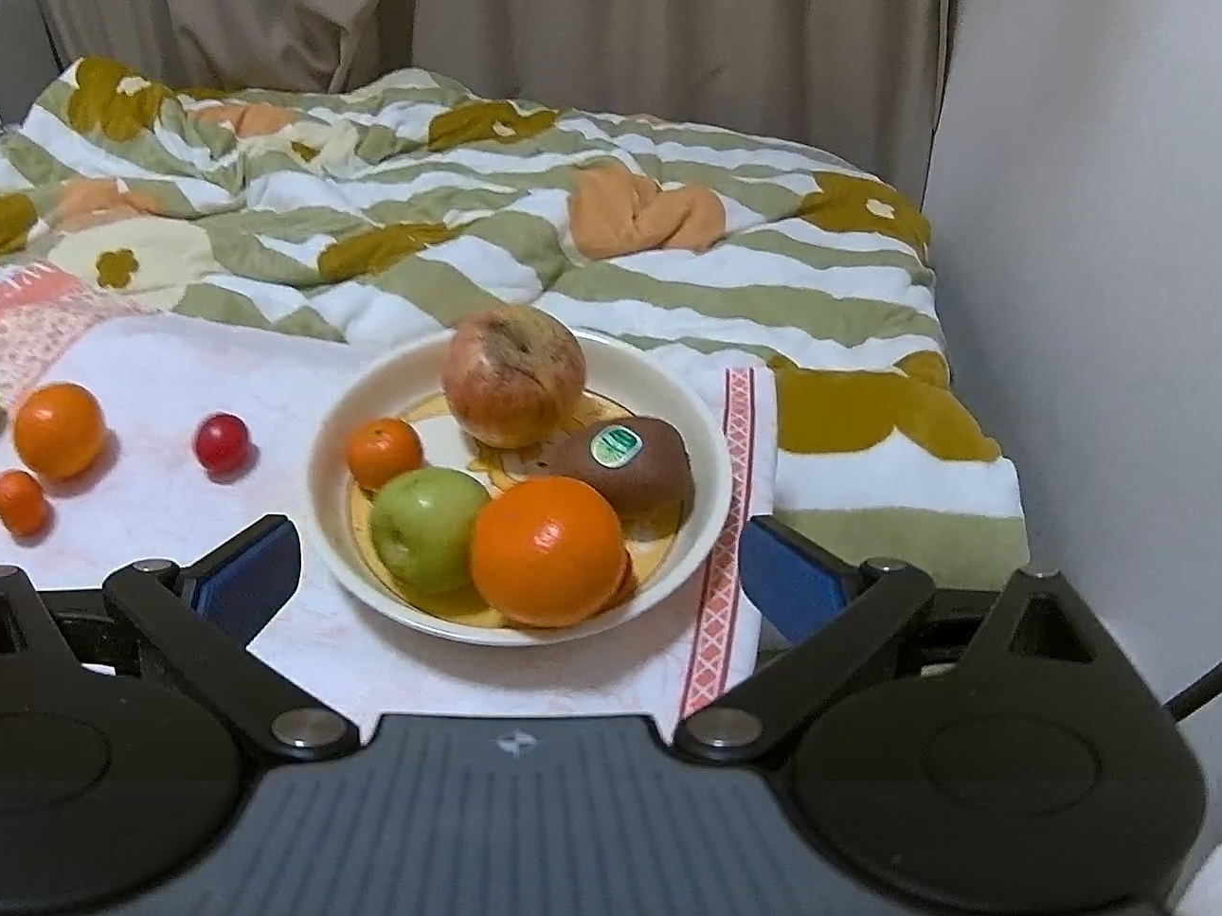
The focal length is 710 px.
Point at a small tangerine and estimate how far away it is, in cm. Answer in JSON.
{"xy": [383, 451], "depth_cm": 32.7}
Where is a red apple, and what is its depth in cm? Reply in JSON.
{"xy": [513, 374], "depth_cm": 32.7}
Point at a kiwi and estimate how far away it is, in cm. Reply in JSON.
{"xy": [632, 469], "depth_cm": 30.1}
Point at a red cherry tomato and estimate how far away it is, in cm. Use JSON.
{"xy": [219, 440], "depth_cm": 35.0}
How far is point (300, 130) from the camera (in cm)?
117.9
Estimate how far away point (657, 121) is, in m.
1.272
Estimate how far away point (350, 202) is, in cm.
101.1
